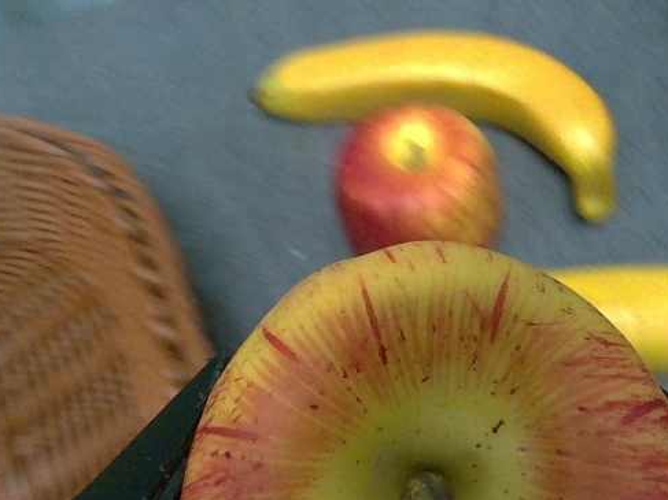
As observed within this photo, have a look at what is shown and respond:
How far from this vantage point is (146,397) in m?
0.210

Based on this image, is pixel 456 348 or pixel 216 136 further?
pixel 216 136

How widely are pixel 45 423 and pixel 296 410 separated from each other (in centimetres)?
18.7

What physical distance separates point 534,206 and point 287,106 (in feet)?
0.448

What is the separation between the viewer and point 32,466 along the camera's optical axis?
0.669 ft

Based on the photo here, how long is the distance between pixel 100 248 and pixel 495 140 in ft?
0.636

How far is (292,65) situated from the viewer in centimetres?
28.8

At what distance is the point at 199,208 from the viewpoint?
28.0cm

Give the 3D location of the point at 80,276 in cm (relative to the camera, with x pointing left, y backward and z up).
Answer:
(11.1, -24.3, -1.1)

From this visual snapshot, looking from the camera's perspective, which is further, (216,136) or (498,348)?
(216,136)

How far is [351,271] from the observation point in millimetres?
70

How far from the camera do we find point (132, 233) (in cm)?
18.9

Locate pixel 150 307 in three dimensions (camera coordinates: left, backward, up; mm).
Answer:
(57, -173, -18)

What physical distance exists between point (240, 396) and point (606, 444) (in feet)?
0.142

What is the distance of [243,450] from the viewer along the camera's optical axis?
6.4 centimetres

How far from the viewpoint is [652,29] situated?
1.016 ft

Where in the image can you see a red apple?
[440,418]
